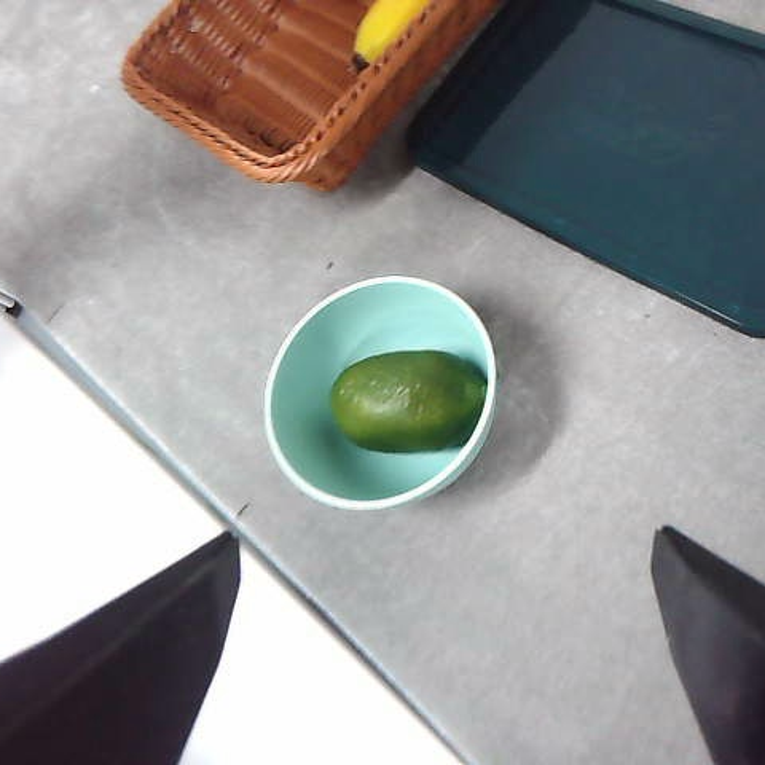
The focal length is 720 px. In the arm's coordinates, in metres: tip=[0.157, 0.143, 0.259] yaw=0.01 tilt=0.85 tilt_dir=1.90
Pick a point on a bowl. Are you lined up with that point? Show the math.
Bowl: at (305, 399)
Going straight down, the gripper lands at: (616, 651)
Gap right in the image ≈ -0.145 m
Gap up in the image ≈ 0.122 m
Image right, in the arm's axes = (cos(yaw), sin(yaw)) = (cos(0.01), sin(0.01)) = (1.000, 0.010)
Image up, in the arm's axes = (-sin(yaw), cos(yaw)) = (-0.010, 1.000)
Move = gap right * image right + gap up * image up = -0.145 * (1.000, 0.010) + 0.122 * (-0.010, 1.000) = (-0.146, 0.121) m
New position = tip + move = (0.157, 0.143) + (-0.146, 0.121) = (0.011, 0.264) m
Distance to move = sqrt((-0.146)^2 + 0.121^2) = 0.190 m
Lined up (within 0.02 m)? 0.190 >= 0.02, so no
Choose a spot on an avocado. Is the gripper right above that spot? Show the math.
Avocado: at (407, 399)
Going straight down, the gripper lands at: (616, 651)
Gap right in the image ≈ -0.082 m
Gap up in the image ≈ 0.110 m
Image right, in the arm's axes = (cos(yaw), sin(yaw)) = (cos(0.01), sin(0.01)) = (1.000, 0.010)
Image up, in the arm's axes = (-sin(yaw), cos(yaw)) = (-0.010, 1.000)
Move = gap right * image right + gap up * image up = -0.082 * (1.000, 0.010) + 0.110 * (-0.010, 1.000) = (-0.083, 0.109) m
New position = tip + move = (0.157, 0.143) + (-0.083, 0.109) = (0.074, 0.252) m
Distance to move = sqrt((-0.083)^2 + 0.109^2) = 0.137 m
Lined up (within 0.02 m)? 0.137 >= 0.02, so no
